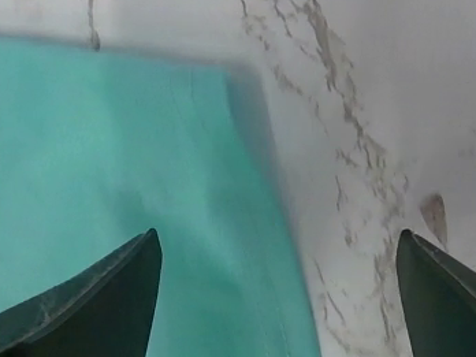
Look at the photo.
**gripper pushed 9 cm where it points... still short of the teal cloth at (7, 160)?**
no

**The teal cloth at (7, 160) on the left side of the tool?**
yes

